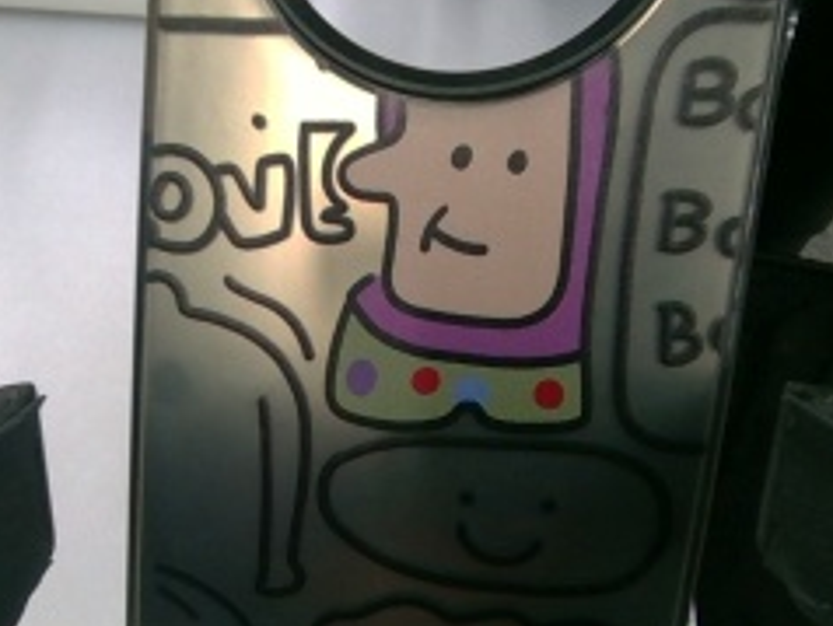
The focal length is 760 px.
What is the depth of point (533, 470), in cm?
10.4
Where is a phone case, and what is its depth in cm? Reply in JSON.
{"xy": [446, 243], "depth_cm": 10.0}
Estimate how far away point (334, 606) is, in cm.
11.1
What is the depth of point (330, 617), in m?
0.111
